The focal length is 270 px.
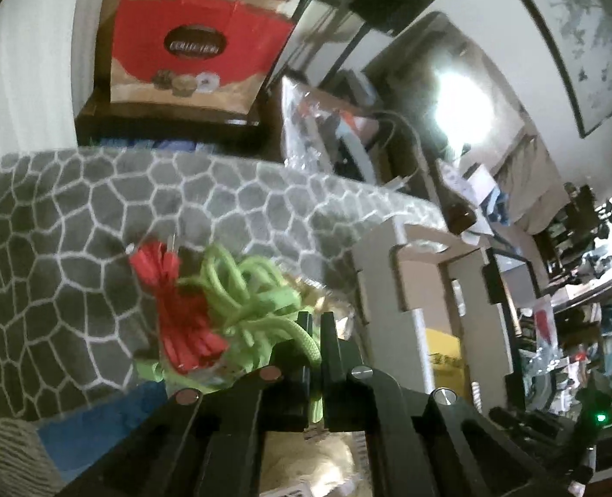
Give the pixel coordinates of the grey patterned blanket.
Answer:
(78, 233)

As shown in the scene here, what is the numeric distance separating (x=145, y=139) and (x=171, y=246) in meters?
0.49

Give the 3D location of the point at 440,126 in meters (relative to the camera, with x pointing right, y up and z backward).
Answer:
(0.338, 0.313, -0.569)

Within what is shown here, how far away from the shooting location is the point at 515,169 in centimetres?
102.6

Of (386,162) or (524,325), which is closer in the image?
(524,325)

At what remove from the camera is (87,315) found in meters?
0.13

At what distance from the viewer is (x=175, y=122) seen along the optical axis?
0.47 meters

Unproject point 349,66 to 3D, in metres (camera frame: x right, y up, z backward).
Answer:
(0.168, 0.727, -0.881)

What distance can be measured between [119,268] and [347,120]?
0.68 meters

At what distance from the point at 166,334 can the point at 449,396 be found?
140 millimetres

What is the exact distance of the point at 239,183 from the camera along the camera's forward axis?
23.1 cm

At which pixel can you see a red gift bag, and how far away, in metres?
(195, 51), 0.360 metres

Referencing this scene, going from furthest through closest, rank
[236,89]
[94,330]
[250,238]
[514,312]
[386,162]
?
1. [386,162]
2. [236,89]
3. [514,312]
4. [250,238]
5. [94,330]

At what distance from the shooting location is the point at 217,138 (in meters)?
0.57

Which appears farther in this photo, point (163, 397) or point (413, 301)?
point (413, 301)

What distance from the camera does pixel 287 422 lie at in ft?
0.21

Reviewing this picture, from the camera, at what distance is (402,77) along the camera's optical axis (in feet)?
2.57

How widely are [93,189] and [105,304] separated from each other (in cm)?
9.4

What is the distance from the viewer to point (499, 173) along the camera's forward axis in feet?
3.56
